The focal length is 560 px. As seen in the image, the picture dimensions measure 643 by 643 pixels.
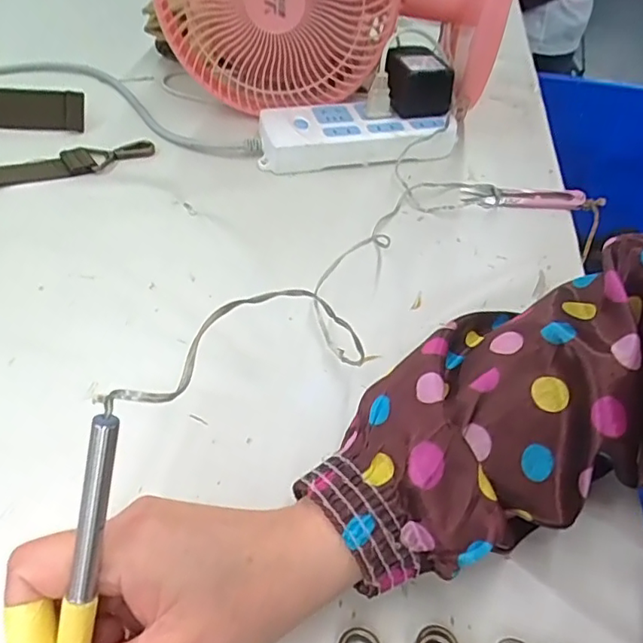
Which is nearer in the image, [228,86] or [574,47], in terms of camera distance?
[228,86]

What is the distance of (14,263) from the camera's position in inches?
15.75

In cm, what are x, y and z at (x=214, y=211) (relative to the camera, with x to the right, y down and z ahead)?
(-8.7, -9.0, 46.2)

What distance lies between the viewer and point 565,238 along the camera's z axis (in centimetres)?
46.6

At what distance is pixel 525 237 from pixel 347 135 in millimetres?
182

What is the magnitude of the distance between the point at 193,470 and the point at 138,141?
13.73 inches

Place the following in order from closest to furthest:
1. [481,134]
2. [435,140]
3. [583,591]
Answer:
[583,591], [435,140], [481,134]

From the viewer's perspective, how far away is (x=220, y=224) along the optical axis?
0.455 m

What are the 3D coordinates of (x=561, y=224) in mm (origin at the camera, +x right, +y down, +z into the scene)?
(202, -81, 474)

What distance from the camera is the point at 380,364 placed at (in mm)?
358

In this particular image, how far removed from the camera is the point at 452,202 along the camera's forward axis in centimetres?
47.9

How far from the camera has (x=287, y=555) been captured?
0.222 m

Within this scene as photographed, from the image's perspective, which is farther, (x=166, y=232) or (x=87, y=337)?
(x=166, y=232)

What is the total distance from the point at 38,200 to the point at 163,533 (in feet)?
1.108

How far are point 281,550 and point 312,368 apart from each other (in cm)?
14.5

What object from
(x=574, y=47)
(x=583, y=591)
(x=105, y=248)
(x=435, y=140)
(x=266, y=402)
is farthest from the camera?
(x=574, y=47)

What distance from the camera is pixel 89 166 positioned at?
489 mm

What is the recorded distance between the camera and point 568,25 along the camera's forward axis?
123.8 centimetres

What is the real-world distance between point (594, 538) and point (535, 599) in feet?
0.159

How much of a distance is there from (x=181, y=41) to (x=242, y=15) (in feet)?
0.216

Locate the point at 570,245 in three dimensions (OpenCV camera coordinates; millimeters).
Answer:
(204, -62, 463)

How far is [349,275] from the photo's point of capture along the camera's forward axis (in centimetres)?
42.1

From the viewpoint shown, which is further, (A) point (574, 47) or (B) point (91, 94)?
(A) point (574, 47)
